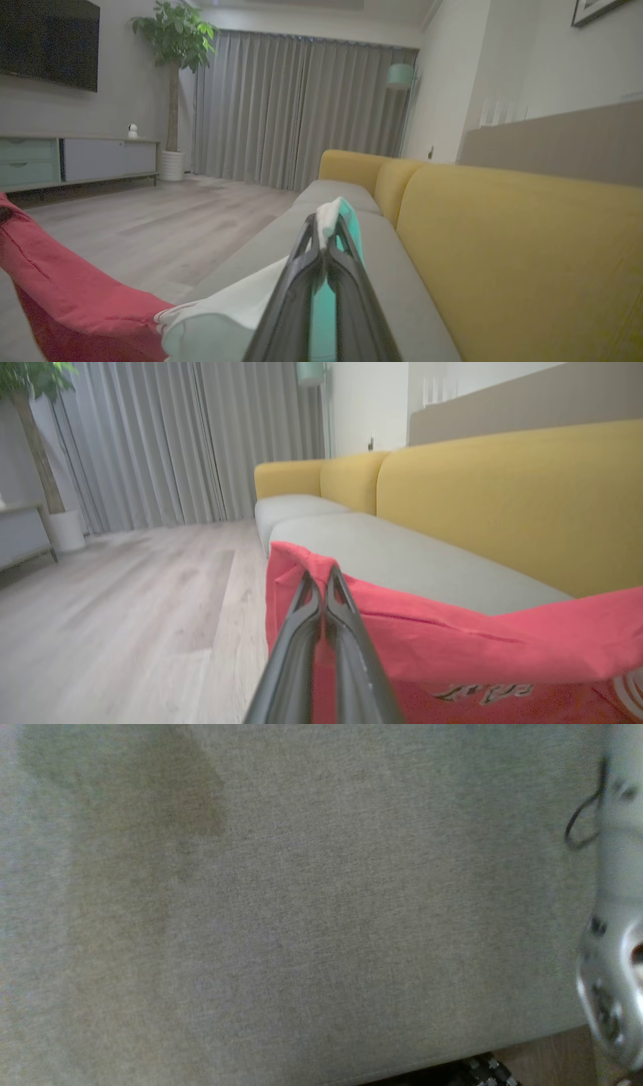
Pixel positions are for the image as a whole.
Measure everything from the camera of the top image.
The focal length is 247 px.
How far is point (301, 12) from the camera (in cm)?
314.1
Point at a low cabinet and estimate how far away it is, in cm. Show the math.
Pixel: (75, 158)
Edge pixels: (79, 136), (79, 183)
Apparent size = 183 - 136 = 47 px
Physical size ≈ 35.1 cm
Depth = focal length · physical size / apparent size = 247 · 35.1 / 47 = 184.5 cm
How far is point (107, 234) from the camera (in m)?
1.417
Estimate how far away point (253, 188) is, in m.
3.343
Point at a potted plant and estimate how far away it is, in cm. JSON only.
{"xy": [174, 44], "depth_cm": 264.0}
